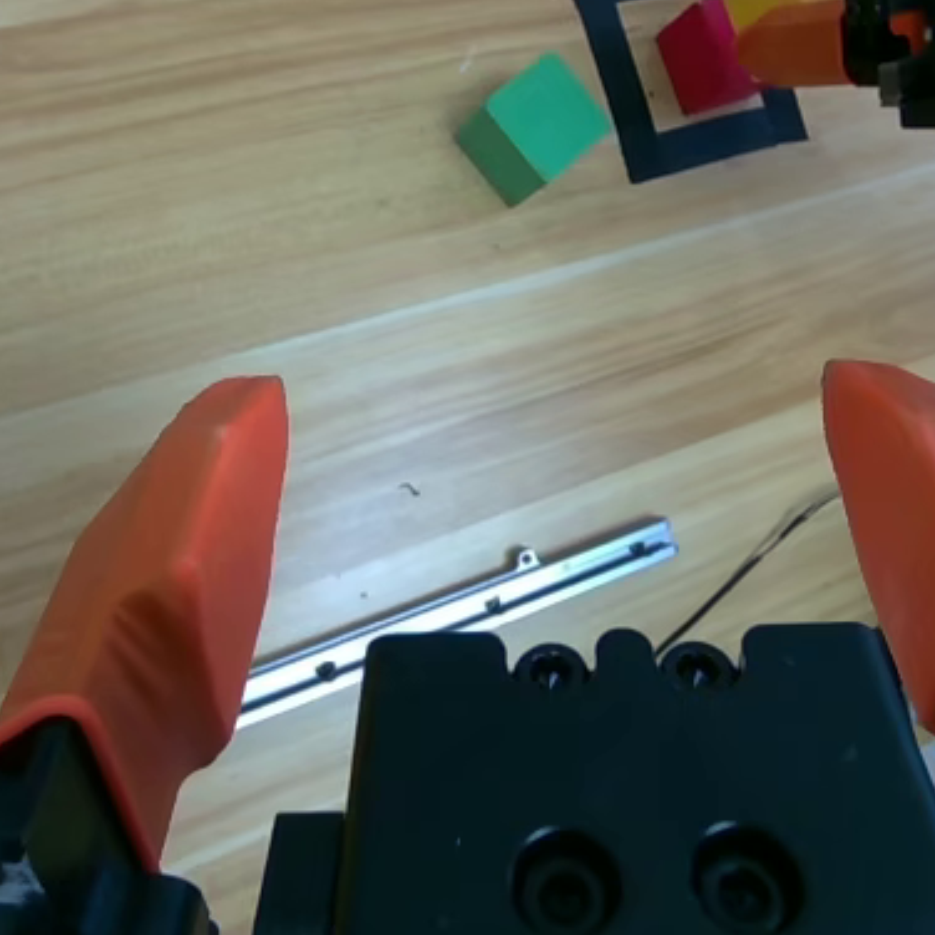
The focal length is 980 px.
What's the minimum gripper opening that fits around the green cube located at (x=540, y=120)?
5.2cm
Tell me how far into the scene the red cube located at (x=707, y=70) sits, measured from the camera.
42.5cm
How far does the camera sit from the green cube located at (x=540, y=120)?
38.2cm
